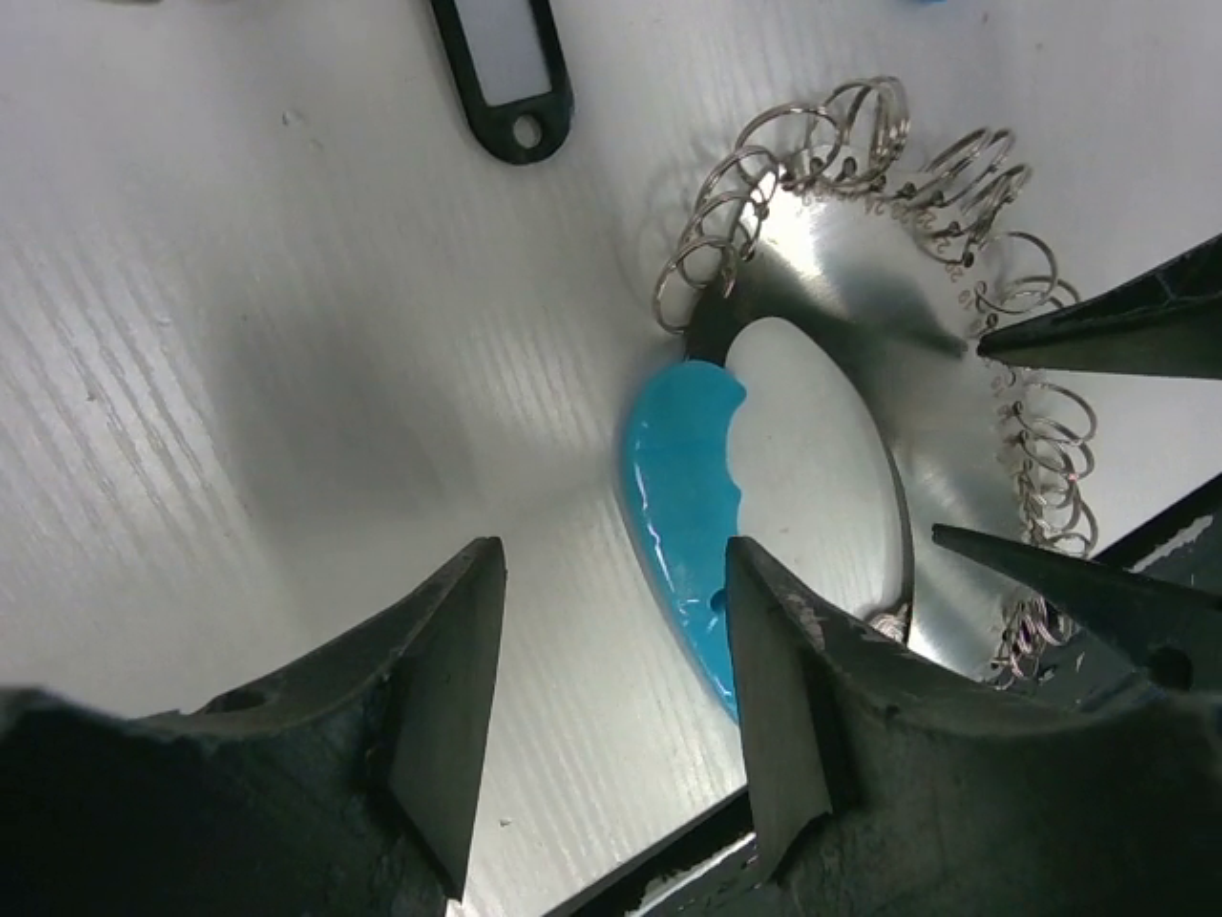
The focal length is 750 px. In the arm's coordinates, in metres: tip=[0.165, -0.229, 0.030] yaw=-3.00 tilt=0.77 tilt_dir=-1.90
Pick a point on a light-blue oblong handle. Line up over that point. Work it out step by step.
Light-blue oblong handle: pixel (680, 488)
Where the gripper would land: (573, 524)
Offset right in the picture ≈ 0.025 m
Offset up in the picture ≈ 0.008 m
Picture right, in the arm's axes = (cos(yaw), sin(yaw)) = (cos(-3.00), sin(-3.00)) = (-0.990, -0.141)
Picture up, in the arm's axes = (-sin(yaw), cos(yaw)) = (0.141, -0.990)
Move = offset right · picture right + offset up · picture up = 0.025 · (-0.990, -0.141) + 0.008 · (0.141, -0.990) = (-0.024, -0.011) m
Target = tip + move = (0.165, -0.229) + (-0.024, -0.011) = (0.141, -0.240) m
Distance to move = √((-0.024)² + (-0.011)²) = 0.026 m
Lined up before the move (within 0.02 m)? 0.026 ≥ 0.02, so no
